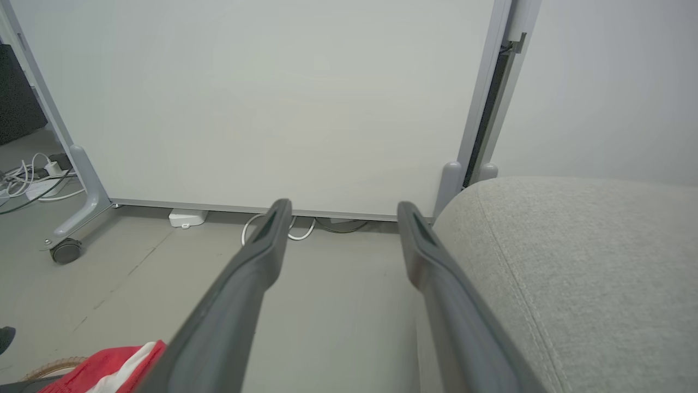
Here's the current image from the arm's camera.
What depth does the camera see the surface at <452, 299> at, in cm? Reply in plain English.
The surface at <452, 299> appears at a camera distance of 6.7 cm.
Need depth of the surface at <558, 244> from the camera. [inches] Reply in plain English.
Seen from the camera, the surface at <558, 244> lies at a depth of 8.8 in.
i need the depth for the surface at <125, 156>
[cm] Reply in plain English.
In camera coordinates, the surface at <125, 156> has a depth of 67.8 cm.
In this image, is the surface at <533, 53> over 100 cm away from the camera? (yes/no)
No.
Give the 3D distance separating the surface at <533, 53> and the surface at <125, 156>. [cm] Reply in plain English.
The estimated distance from the surface at <125, 156> to the surface at <533, 53> is 95.0 cm.
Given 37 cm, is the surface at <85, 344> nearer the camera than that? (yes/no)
No.
